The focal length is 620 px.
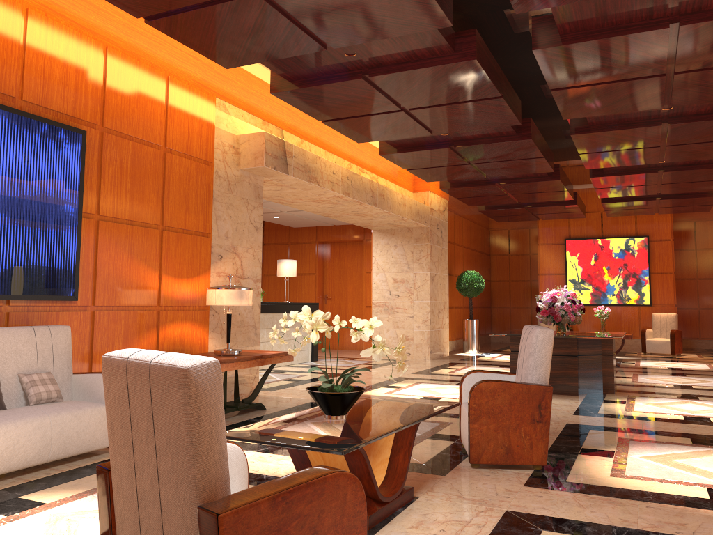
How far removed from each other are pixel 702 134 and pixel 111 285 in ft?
23.5

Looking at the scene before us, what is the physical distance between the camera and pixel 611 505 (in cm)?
347

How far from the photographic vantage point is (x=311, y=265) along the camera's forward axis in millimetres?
15465

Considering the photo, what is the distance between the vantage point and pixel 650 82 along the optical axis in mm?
5997

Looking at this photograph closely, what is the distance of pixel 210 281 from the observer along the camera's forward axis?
22.6 ft

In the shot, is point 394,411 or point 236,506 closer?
point 236,506

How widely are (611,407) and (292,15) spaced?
5323 mm

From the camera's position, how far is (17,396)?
4321 mm

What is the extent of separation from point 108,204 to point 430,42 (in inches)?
126

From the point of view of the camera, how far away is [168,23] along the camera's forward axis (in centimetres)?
480

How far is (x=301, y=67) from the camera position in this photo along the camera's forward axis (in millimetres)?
5919

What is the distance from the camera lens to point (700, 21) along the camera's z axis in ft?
15.5

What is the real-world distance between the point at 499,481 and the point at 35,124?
4322mm

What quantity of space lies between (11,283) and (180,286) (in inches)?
75.5

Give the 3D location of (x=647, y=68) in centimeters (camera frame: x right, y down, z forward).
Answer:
(267, -159, 565)

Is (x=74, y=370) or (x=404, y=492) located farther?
(x=74, y=370)

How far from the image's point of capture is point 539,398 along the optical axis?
421cm

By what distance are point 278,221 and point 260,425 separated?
35.1 ft

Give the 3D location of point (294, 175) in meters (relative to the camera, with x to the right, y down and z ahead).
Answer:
(-0.79, -0.87, 7.94)

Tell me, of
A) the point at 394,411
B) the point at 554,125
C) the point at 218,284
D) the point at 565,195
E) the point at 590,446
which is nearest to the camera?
the point at 394,411

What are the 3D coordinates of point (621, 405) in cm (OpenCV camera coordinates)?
(301, 184, 701)

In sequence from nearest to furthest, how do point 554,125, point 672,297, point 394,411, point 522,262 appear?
1. point 394,411
2. point 554,125
3. point 672,297
4. point 522,262

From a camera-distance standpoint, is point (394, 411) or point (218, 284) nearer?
point (394, 411)
